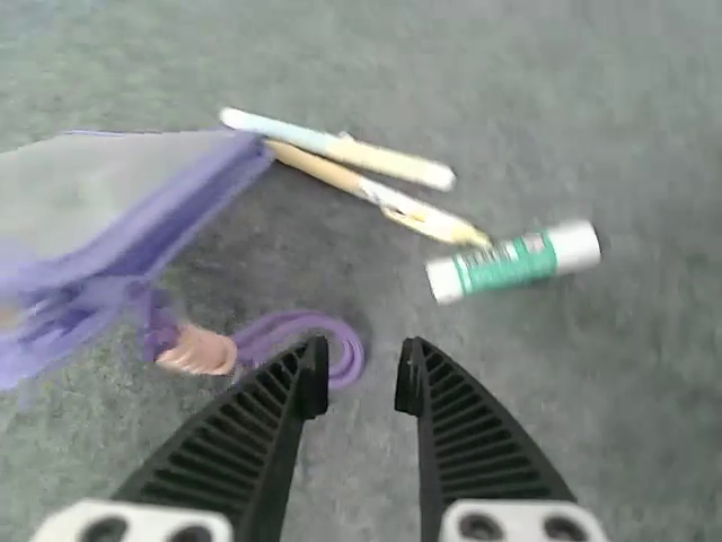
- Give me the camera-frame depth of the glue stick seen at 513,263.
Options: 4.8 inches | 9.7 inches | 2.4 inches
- 9.7 inches
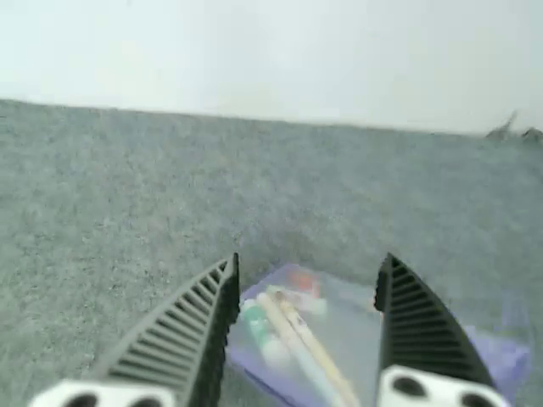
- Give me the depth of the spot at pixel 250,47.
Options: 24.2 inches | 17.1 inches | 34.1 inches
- 17.1 inches
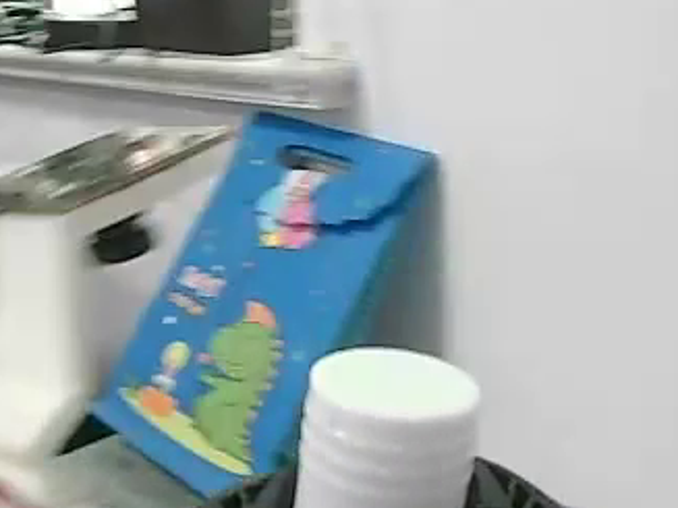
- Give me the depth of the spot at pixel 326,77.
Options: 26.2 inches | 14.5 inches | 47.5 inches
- 26.2 inches
